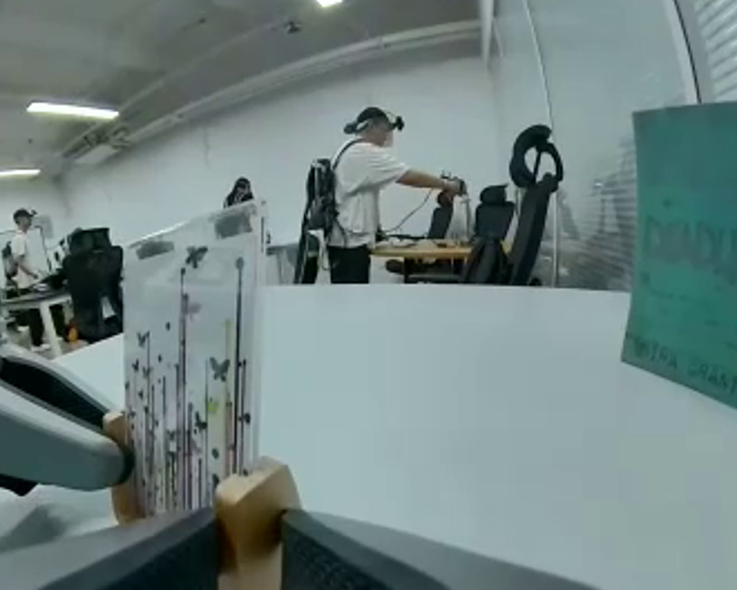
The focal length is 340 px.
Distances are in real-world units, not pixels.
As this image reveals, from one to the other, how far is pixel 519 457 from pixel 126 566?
243mm

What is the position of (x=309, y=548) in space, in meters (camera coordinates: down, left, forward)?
(0.071, 0.012, 0.079)

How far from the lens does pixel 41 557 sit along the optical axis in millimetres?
34

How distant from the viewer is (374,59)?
12.919ft

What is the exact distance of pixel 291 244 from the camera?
434.8 cm

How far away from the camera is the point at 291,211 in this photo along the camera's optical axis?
4580 millimetres

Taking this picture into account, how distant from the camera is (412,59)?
3.86m

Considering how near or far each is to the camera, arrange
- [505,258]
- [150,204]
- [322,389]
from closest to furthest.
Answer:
1. [322,389]
2. [505,258]
3. [150,204]

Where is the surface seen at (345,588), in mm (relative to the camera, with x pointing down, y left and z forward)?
(70, 1, 65)

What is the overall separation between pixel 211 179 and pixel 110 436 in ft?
17.86

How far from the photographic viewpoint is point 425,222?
168.25 inches

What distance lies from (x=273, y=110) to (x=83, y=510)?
5078 mm

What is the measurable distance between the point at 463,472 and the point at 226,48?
194.00 inches

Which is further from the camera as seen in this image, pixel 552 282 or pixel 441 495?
pixel 552 282

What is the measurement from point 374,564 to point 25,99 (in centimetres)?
600.1

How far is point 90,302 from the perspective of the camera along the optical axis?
1920 millimetres

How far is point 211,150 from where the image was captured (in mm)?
4629

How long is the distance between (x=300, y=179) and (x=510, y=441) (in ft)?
15.24

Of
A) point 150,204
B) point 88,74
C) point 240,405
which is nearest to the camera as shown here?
point 240,405

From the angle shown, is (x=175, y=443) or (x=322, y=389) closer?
(x=175, y=443)

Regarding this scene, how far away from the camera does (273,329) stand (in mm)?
554

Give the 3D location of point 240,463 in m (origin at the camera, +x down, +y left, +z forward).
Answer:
(0.056, 0.040, 0.096)
